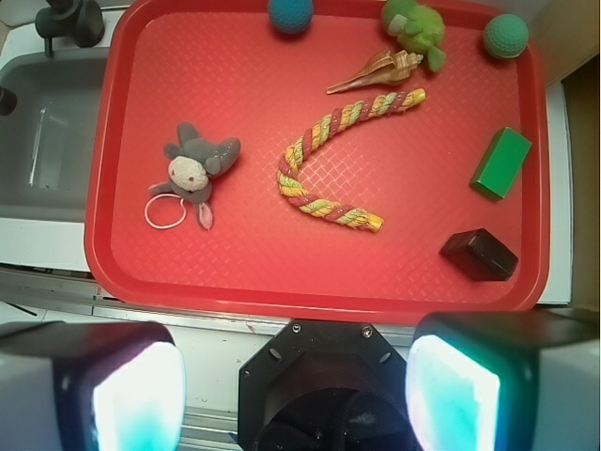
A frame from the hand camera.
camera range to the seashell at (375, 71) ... 31cm.
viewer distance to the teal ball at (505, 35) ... 28cm.
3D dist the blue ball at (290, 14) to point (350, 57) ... 8cm.
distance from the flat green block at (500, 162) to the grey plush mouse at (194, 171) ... 29cm.
